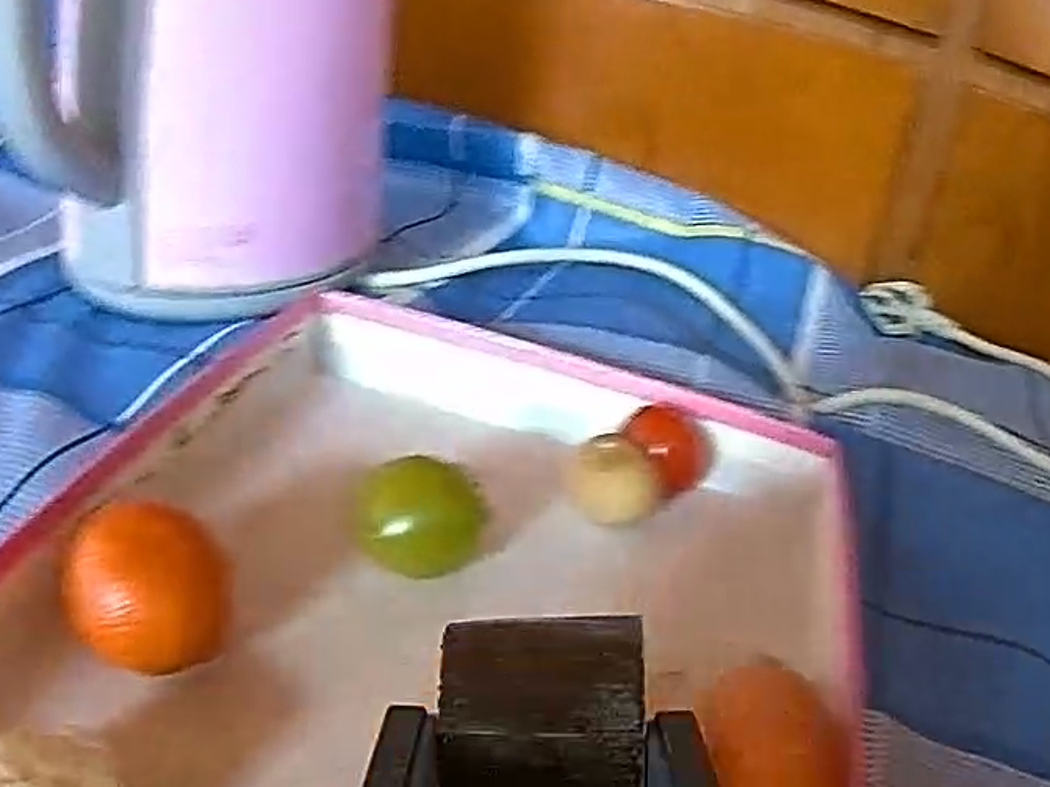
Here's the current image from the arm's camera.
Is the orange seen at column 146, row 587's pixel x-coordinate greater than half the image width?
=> no
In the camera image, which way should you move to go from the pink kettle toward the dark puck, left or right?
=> right
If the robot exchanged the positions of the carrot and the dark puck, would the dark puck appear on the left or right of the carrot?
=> right
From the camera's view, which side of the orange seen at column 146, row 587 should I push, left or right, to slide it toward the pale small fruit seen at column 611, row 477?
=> left
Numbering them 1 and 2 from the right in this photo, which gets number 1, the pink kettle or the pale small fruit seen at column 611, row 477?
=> the pale small fruit
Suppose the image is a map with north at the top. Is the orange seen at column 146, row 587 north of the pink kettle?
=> no
